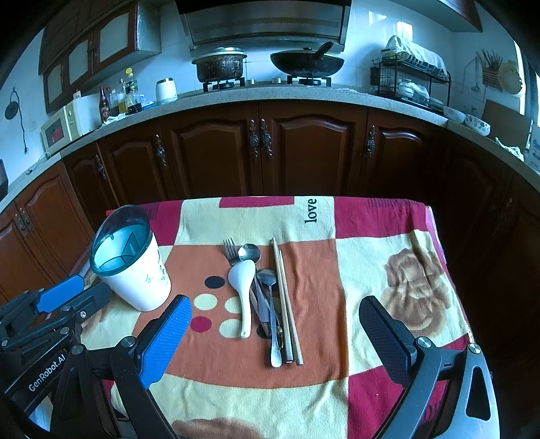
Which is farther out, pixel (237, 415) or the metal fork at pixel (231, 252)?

the metal fork at pixel (231, 252)

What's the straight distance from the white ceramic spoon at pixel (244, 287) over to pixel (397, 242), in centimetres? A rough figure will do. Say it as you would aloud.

thirty-two centimetres

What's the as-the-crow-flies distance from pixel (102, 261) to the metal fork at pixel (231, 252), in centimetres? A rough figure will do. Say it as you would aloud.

twenty-four centimetres

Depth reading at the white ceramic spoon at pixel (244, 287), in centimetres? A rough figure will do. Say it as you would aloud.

thirty-two centimetres

